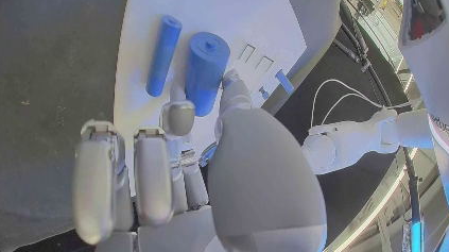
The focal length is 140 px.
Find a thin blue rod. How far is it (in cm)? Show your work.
Location: (162, 55)
Opposite edges: (154, 96), (172, 18)
Apparent span = √((172 − 154)² + (96 − 18)²) = 80 px
Physical span ≈ 5.0 cm
Distance from the camera = focal length × physical span ÷ apparent span = 140 × 5.0 ÷ 80 = 8.8 cm
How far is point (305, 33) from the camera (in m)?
0.242
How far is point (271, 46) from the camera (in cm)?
19.5
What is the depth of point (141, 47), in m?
0.089
